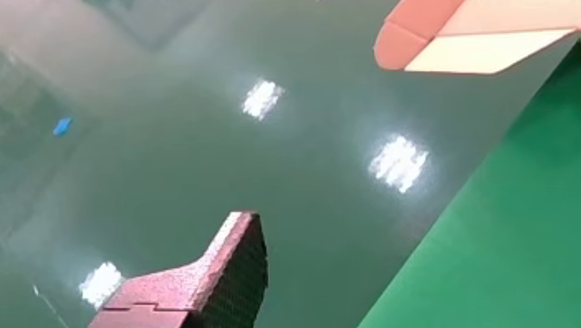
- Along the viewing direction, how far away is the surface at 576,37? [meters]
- 0.42 meters
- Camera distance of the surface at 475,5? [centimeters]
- 59 centimeters
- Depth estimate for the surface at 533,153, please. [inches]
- 17 inches
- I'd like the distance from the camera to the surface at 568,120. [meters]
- 0.44 meters
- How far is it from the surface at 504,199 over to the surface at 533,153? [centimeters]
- 4 centimeters
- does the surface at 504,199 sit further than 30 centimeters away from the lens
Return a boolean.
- true
